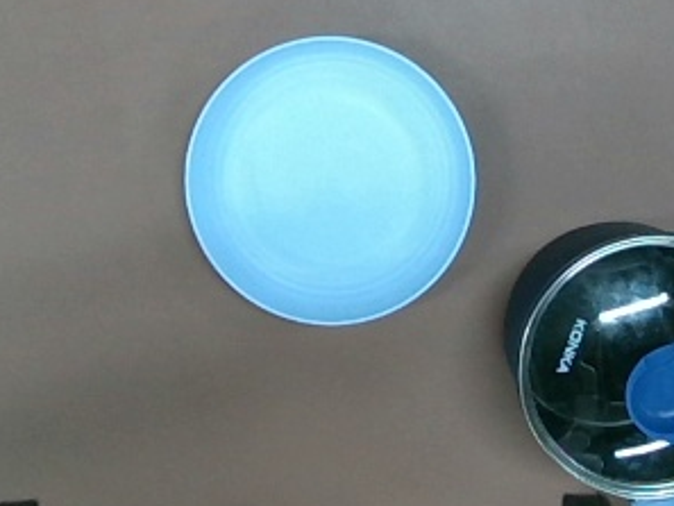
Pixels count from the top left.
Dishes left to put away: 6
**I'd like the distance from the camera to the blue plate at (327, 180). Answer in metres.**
0.624 m.

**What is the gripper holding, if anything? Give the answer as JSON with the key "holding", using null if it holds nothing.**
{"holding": null}

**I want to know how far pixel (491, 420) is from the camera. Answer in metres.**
0.656 m.

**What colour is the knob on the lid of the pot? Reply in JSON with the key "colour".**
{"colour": "blue"}

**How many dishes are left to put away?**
There are 6 dishes left to put away.

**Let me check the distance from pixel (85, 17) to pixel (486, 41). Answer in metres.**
0.283 m.

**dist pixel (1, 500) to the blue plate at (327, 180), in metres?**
0.342 m.

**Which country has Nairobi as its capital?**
Nairobi is the capital of Kenya.

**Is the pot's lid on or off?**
The lid is on.

